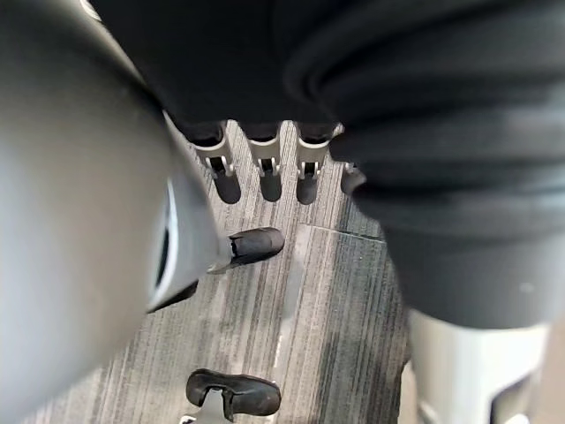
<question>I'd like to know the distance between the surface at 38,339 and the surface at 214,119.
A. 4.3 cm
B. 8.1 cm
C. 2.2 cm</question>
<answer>B</answer>
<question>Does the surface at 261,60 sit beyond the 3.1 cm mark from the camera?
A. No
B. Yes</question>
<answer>B</answer>
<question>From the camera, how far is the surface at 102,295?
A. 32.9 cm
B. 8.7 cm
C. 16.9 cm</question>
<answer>B</answer>
